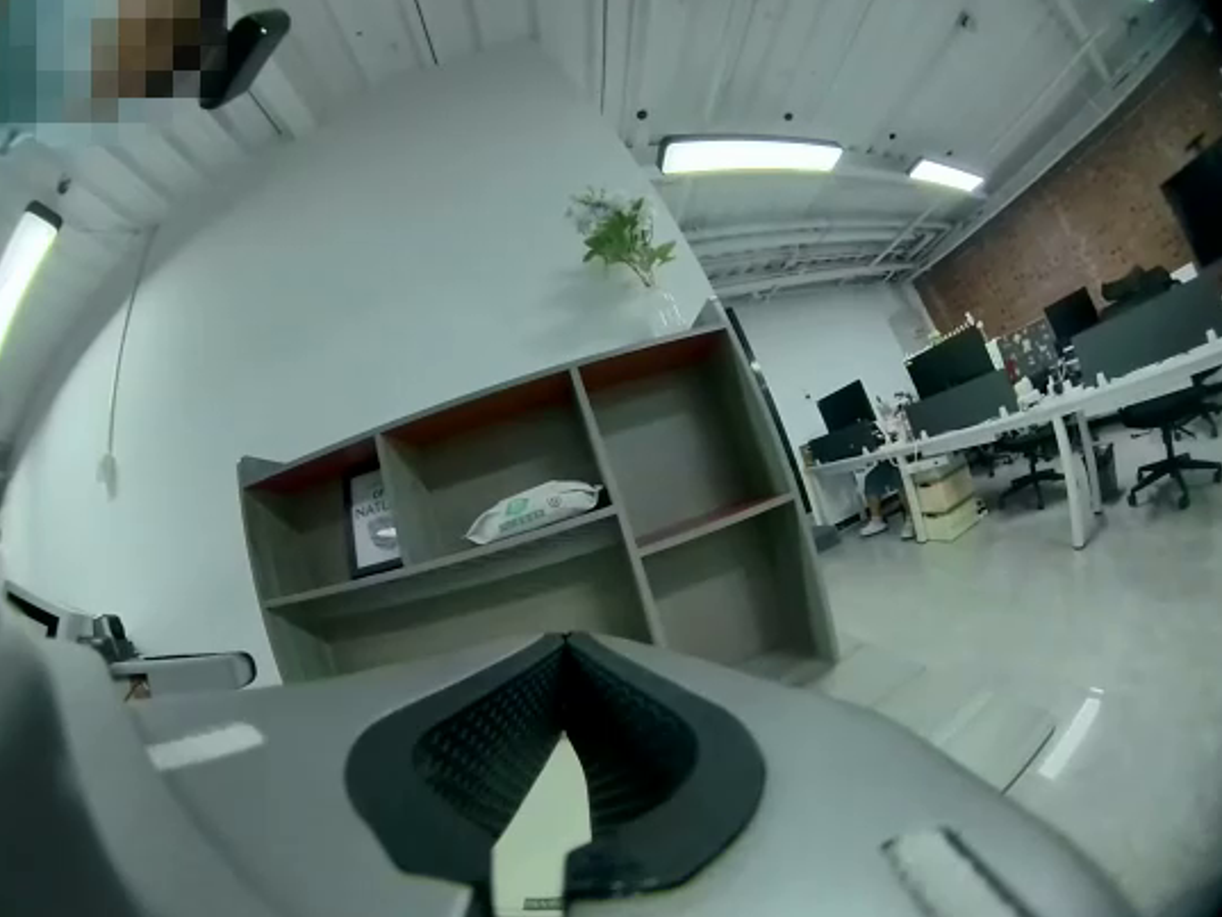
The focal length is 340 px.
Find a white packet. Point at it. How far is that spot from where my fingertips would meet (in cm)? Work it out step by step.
Where the fingertips would meet: pixel (551, 624), depth ≈ 10.7 cm
White packet: pixel (549, 501), depth ≈ 47.6 cm
Ahead = object depth - fingertip depth = 47.6 - 10.7 = 36.9 cm
Right of the fingertips ≈ -2.5 cm
Down from the fingertips ≈ 0.0 cm
Total distance = √(ahead² + right² + down²) = √(36.9² + (-2.5)² + 0.0²) = 37.0 cm
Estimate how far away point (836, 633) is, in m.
0.418
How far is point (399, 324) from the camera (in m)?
0.648
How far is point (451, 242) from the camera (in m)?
0.678
